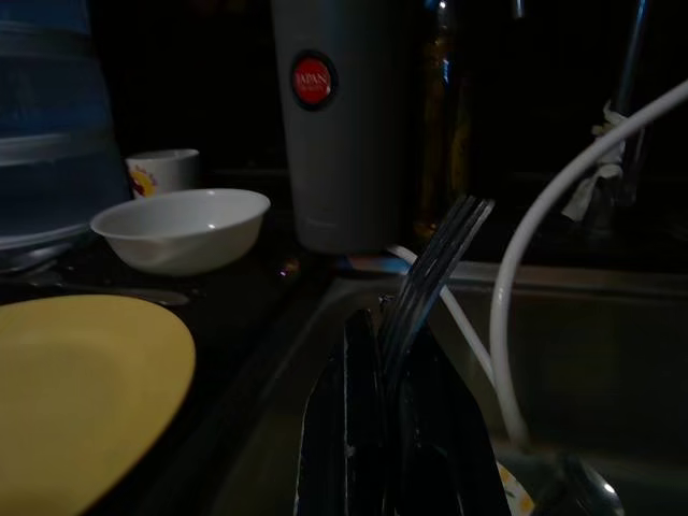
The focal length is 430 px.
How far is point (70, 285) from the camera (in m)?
0.370
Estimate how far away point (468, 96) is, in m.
0.400
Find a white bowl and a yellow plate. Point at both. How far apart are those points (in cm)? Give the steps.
White bowl: at (183, 220), depth ≈ 45.4 cm
Yellow plate: at (97, 368), depth ≈ 25.1 cm
Gap in the image plane ≈ 10.2 cm
Depth gap = 45.4 - 25.1 = 20.3 cm
Straight-line distance = sqrt(gap in the image plane^2 + depth gap^2) = sqrt(10.2^2 + 20.3^2) = 22.7 cm
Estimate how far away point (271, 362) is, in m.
0.303
